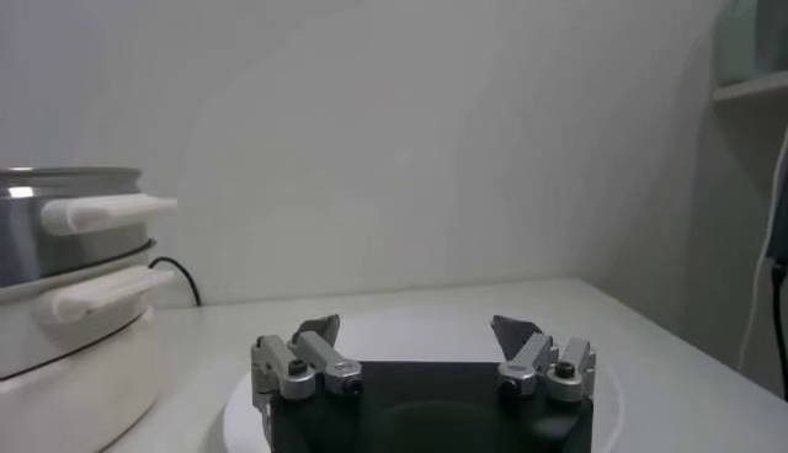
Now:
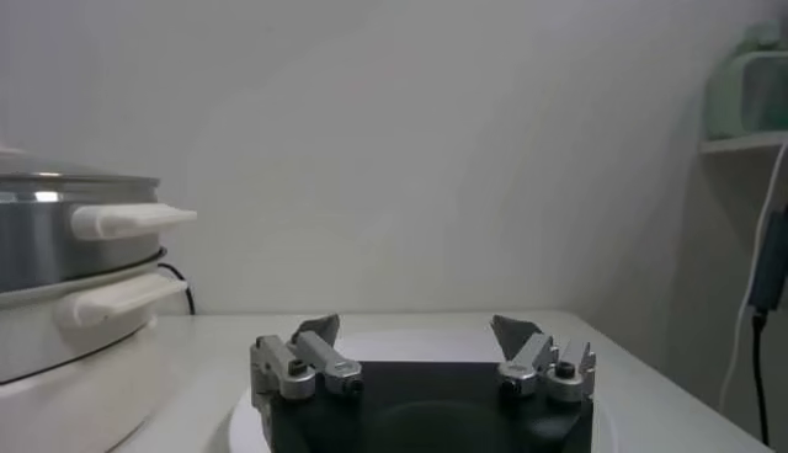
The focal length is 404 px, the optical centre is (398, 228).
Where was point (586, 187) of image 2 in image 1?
[590, 148]
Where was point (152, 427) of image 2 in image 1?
[155, 418]
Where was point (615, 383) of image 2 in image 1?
[625, 347]
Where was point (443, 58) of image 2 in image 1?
[431, 22]
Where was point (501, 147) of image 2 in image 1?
[498, 111]
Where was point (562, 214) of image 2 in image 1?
[566, 178]
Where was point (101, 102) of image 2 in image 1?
[86, 98]
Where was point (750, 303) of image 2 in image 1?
[768, 255]
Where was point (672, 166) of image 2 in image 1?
[681, 119]
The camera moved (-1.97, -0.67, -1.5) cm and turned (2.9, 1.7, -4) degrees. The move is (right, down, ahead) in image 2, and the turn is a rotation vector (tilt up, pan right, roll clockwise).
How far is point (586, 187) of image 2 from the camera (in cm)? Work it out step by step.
Match in image 1: (590, 148)
Lens distortion: small
Corrected for the turn = (590, 148) rotated by (-2.9, -1.7, 4) degrees = (578, 183)
Shift in x = 578 - 586 = -8 px, too small to triangulate
Depth by eye ≈ 66.4 cm
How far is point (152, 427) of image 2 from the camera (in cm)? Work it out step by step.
Match in image 1: (155, 418)
Lens distortion: small
Corrected for the turn = (155, 418) rotated by (-2.9, -1.7, 4) degrees = (118, 429)
Shift in x = 118 - 152 = -34 px
Pixels from centre = 118 - 398 = -280 px
Depth = (focal length × move right - pixels from centre × move ahead) / shift = (404 × (-1.97) - (-280) × (-1.5)) / (-34) = (-795.88 - 420) / (-34) = -1215.88 / (-34) = 35.8 cm
